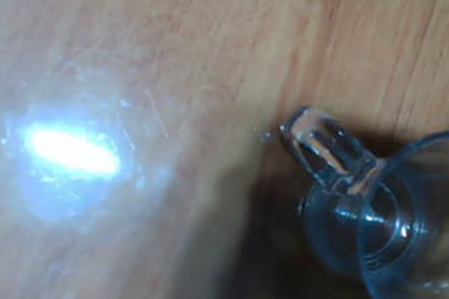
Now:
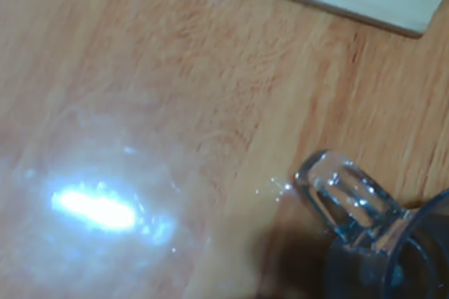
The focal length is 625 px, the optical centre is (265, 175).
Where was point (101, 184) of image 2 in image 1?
[102, 135]
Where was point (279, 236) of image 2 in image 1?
[263, 179]
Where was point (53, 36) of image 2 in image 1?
out of view
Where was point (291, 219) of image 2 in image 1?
[274, 164]
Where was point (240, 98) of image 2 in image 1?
[227, 54]
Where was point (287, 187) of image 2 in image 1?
[269, 135]
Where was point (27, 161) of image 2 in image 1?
[31, 114]
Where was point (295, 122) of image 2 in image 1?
[278, 76]
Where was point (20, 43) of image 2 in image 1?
[19, 2]
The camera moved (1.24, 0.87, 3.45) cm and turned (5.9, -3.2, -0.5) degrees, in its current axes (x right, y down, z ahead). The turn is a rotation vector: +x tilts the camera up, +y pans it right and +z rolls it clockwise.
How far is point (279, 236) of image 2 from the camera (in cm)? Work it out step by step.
Match in image 1: (263, 179)
Lens distortion: small
Without the rotation = (263, 179) rotated by (-5.9, 3.2, 0.5) degrees = (298, 244)
Parallax in x = 298 - 279 = 19 px
Pixels from centre = 298 - 265 = 33 px
Depth = (focal length · move right - pixels from centre · move ahead) / parallax = (625 · 1.24 - 33 · 3.45) / 19 = (775 - 113.85) / 19 = 661.15 / 19 = 34.8 cm
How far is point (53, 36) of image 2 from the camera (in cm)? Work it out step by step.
Match in image 1: out of view, so can't triangulate
Depth by eye ≈ 33.3 cm
